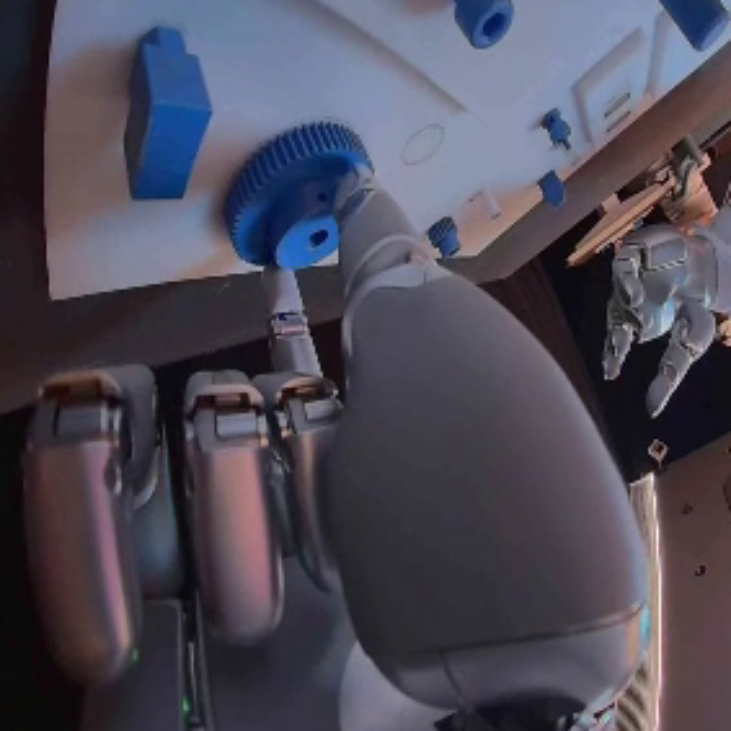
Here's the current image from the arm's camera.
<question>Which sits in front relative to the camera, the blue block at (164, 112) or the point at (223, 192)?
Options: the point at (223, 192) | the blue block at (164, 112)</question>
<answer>the blue block at (164, 112)</answer>
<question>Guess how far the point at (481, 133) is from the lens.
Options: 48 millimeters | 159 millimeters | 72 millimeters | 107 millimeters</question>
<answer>159 millimeters</answer>
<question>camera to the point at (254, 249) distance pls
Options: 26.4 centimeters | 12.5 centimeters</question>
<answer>12.5 centimeters</answer>
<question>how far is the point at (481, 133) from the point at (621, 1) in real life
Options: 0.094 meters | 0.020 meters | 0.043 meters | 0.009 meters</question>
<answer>0.094 meters</answer>
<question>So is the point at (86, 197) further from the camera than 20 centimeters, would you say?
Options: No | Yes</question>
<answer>No</answer>
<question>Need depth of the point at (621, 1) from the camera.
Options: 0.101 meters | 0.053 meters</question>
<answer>0.101 meters</answer>
